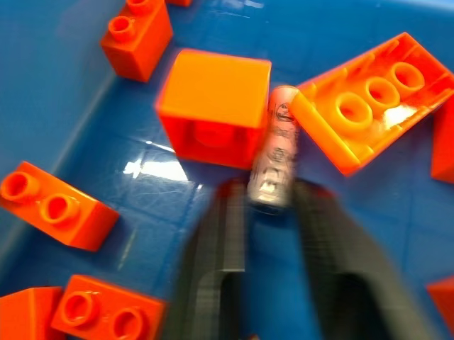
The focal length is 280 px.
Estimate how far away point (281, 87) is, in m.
0.111
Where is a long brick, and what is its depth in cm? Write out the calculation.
Pixel: (368, 100)
Opposite edges: (346, 62), (403, 133)
Apparent size = √((403 - 346)² + (133 - 62)²) = 91 px
Real size ≈ 3.2 cm
Depth = focal length × real size / apparent size = 280 × 3.2 / 91 = 9.8 cm
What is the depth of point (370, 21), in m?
0.141
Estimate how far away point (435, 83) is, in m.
0.106
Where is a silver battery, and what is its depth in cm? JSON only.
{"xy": [277, 152], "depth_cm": 10.2}
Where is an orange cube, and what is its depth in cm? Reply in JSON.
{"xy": [213, 116], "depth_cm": 8.6}
